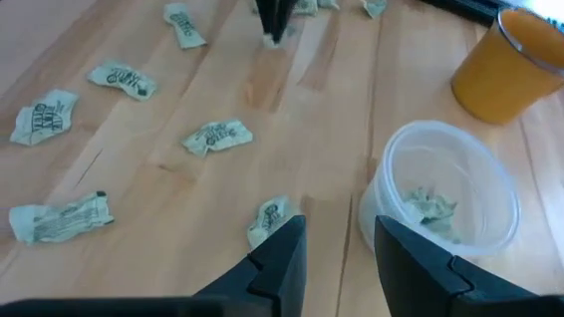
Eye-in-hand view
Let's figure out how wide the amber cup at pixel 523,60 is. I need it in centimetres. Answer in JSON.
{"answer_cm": 9.6}
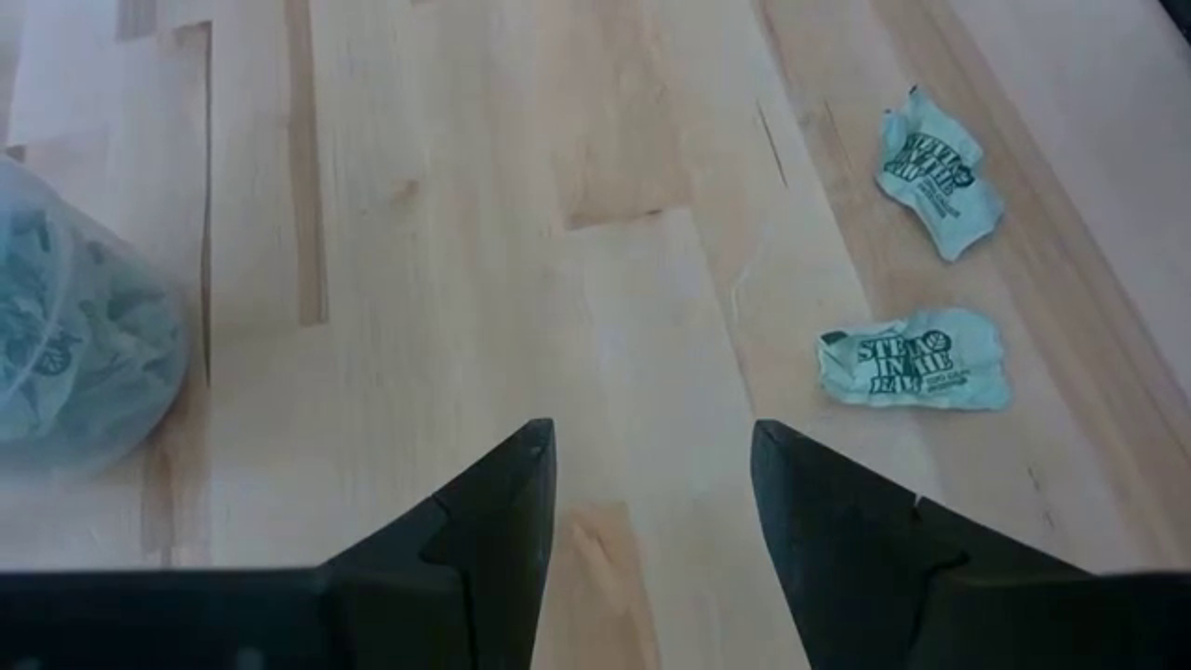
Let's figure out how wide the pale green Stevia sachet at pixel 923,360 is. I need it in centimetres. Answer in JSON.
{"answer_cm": 2.8}
